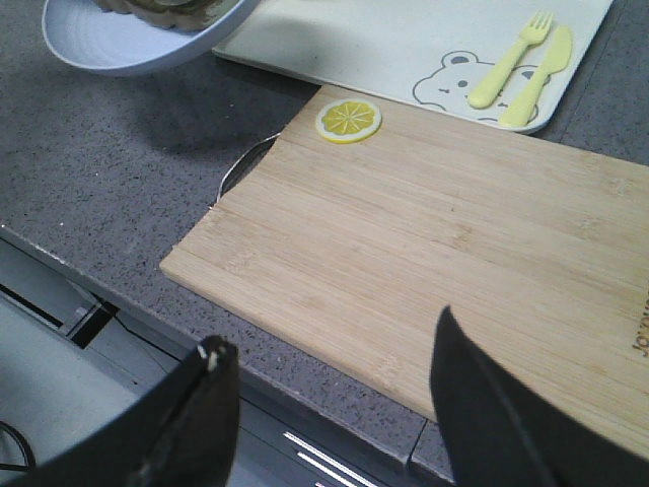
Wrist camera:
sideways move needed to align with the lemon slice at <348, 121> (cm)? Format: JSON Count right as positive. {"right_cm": 1.8}
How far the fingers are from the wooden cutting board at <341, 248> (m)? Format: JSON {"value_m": 0.242}
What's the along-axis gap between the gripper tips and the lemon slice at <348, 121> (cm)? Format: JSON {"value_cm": 34.5}
